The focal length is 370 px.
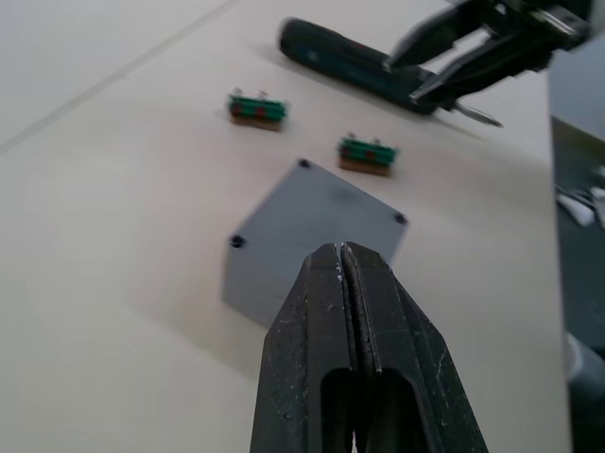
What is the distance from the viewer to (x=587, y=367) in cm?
35.9

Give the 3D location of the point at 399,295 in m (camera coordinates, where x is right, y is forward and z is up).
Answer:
(0.018, 0.072, -0.014)

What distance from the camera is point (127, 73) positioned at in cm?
29.6

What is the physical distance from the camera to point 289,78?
1.134 feet

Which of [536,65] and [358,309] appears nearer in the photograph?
[358,309]

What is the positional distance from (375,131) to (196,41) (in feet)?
0.613

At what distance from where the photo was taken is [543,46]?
0.216 m

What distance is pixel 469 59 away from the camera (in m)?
0.236

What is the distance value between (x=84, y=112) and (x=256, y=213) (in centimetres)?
17.3

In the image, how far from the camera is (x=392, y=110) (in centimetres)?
35.3

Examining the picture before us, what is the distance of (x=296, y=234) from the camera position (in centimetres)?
17.7

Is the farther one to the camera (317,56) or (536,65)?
(317,56)

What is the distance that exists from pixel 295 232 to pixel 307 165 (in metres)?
0.048

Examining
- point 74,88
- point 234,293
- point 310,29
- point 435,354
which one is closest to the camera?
point 435,354

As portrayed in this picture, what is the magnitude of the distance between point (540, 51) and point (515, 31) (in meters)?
0.019

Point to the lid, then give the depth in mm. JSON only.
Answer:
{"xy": [317, 212], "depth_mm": 189}

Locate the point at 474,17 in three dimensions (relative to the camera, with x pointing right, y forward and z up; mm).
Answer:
(111, 241, 136)

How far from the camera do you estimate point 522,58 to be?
224mm
